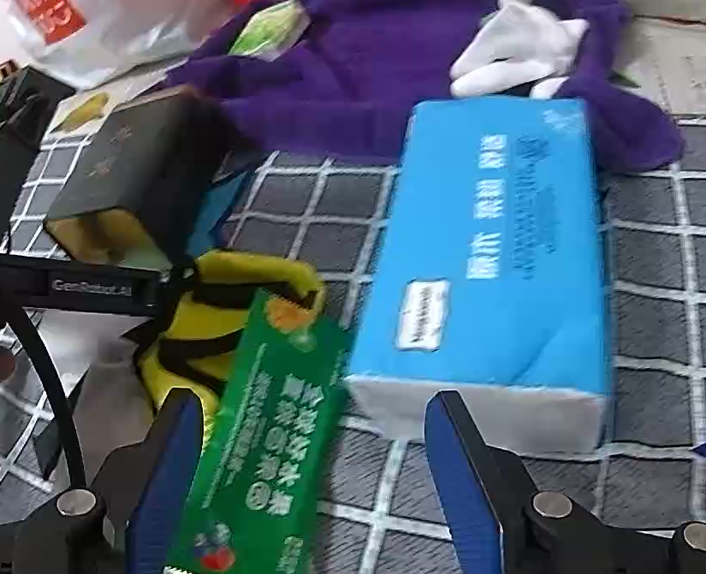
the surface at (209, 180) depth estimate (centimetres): 35.0
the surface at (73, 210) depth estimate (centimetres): 28.1
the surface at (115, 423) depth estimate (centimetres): 23.7
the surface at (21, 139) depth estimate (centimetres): 17.9
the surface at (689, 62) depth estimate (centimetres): 31.2
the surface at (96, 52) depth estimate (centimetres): 49.1
